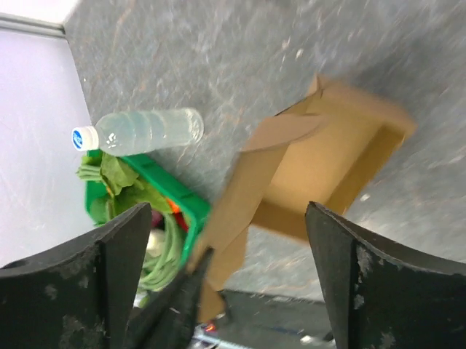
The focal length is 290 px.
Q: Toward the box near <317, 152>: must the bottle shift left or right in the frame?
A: right
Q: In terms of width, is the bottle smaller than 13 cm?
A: yes
